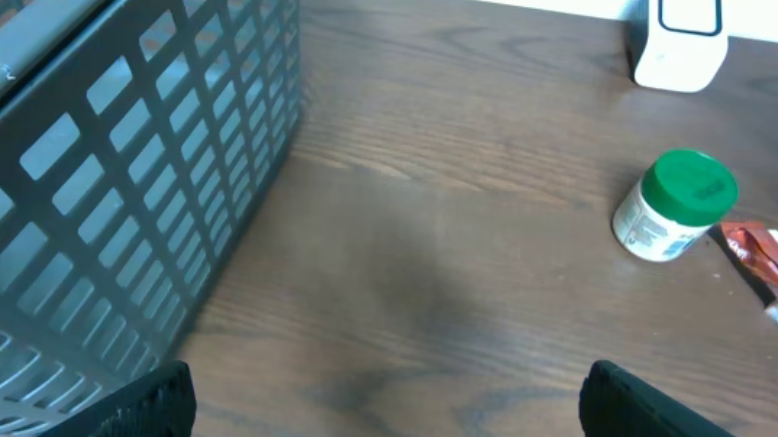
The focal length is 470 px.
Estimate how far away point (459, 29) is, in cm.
61.8
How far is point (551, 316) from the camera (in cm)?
39.3
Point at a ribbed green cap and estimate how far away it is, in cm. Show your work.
Location: (688, 183)
Edges: (659, 157), (719, 218)
Size in pixels = √((719 - 659)² + (218 - 157)²) = 86 px
True size ≈ 6.4 cm
Depth = focal length × true size / size in pixels = 470 × 6.4 / 86 = 35.0 cm
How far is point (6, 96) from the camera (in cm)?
13.2
